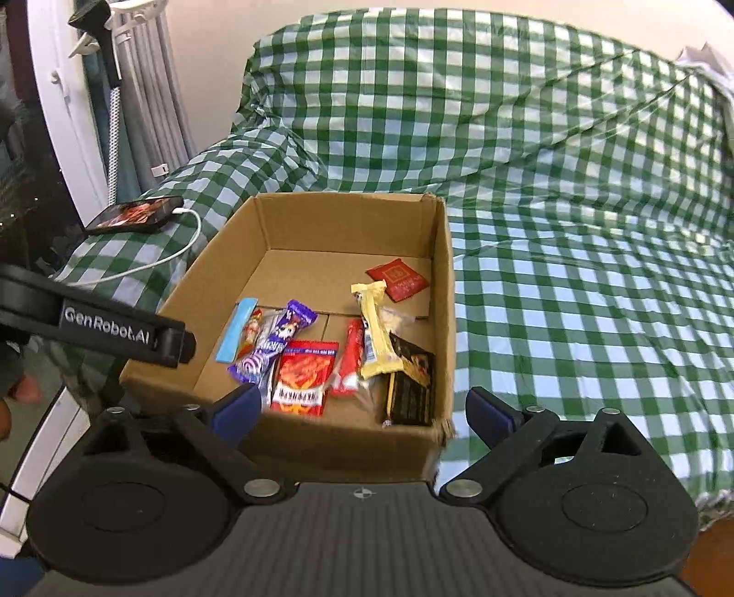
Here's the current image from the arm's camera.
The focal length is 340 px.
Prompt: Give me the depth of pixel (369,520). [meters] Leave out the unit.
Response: 0.049

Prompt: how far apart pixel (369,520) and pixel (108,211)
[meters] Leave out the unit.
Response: 0.558

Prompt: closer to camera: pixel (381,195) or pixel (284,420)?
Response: pixel (284,420)

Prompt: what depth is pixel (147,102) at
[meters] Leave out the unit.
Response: 0.701

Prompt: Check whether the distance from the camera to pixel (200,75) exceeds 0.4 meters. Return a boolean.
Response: True

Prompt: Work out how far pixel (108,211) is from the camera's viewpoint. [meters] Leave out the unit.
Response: 0.402

